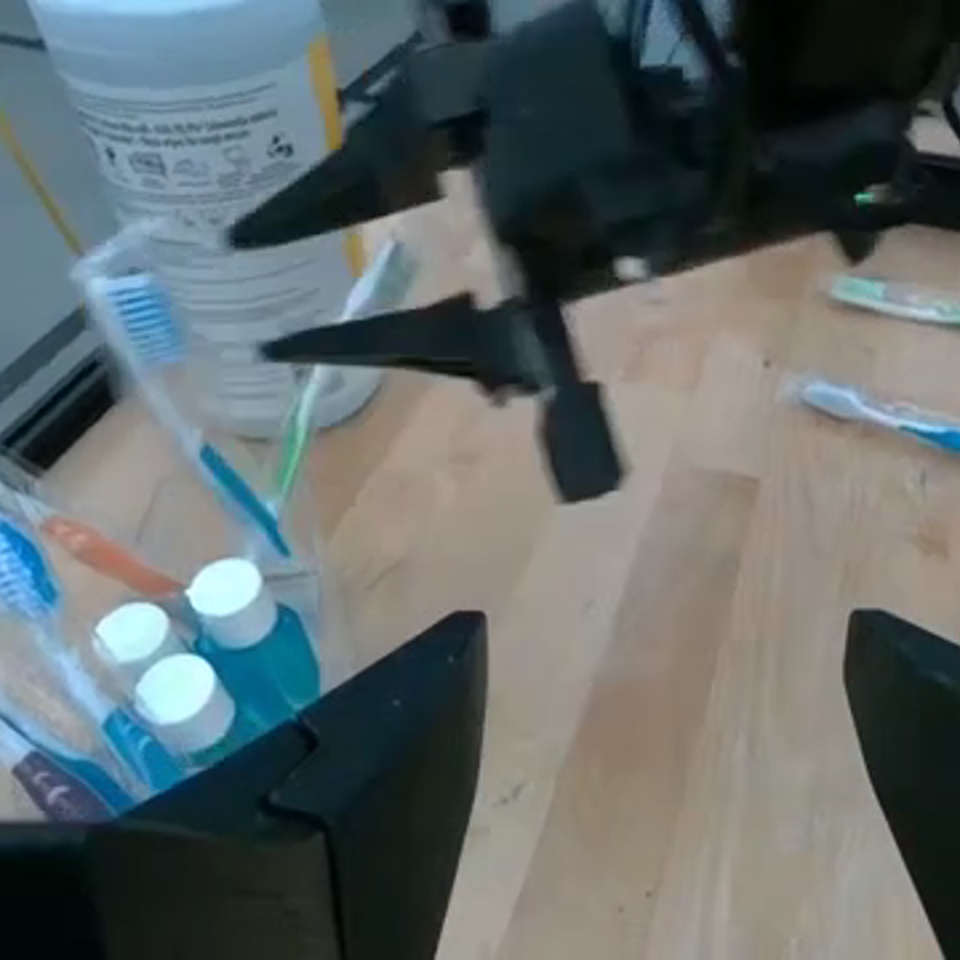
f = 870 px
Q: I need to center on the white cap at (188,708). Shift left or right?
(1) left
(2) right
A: 1
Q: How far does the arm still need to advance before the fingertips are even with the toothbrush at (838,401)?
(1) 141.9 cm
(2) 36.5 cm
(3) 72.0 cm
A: 2
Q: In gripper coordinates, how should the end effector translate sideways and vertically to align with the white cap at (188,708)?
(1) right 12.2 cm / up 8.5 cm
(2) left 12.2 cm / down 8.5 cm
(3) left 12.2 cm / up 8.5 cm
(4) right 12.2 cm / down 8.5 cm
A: 2
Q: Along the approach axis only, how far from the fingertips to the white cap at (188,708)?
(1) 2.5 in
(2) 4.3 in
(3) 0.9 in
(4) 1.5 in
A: 2
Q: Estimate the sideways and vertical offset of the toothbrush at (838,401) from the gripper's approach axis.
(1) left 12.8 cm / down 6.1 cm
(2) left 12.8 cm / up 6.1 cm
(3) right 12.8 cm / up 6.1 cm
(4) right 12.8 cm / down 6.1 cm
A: 4
